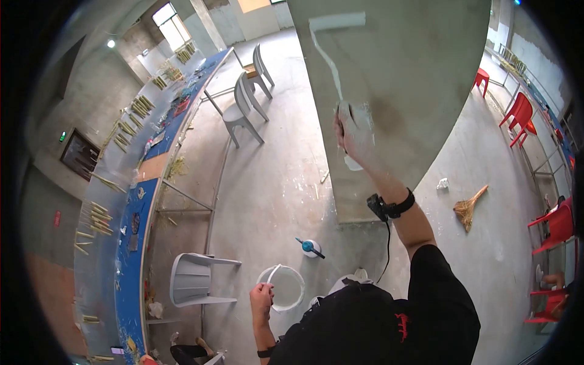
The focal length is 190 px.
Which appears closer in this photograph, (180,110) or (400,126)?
(400,126)

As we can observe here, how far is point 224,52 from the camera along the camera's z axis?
231.8cm

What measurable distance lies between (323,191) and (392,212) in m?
1.388

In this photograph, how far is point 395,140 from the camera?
1.874 ft

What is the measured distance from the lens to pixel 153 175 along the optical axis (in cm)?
132.1

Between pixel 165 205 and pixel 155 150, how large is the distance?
1.108 metres

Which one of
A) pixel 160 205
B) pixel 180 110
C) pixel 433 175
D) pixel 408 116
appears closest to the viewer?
pixel 408 116

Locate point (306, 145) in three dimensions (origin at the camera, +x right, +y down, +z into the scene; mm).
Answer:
(157, -418, 2096)

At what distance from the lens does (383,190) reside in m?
0.349

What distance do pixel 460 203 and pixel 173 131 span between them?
2.910 metres

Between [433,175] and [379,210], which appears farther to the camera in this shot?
[433,175]

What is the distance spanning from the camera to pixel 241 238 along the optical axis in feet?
5.693

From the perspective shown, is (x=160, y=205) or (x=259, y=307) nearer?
(x=259, y=307)

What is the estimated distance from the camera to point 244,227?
5.839 feet

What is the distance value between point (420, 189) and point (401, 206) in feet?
5.201

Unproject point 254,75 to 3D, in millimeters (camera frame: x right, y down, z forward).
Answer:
(-561, -1552, 2352)

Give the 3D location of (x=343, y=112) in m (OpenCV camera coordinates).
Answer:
(0.092, -0.130, 0.319)

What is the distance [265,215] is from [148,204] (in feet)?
3.791

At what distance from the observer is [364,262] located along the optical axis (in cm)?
136.2

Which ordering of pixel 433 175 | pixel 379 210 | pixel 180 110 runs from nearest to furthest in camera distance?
pixel 379 210 → pixel 433 175 → pixel 180 110

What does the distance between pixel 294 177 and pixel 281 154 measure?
337 millimetres

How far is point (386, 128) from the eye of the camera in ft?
1.740

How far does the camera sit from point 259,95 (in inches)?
107.75
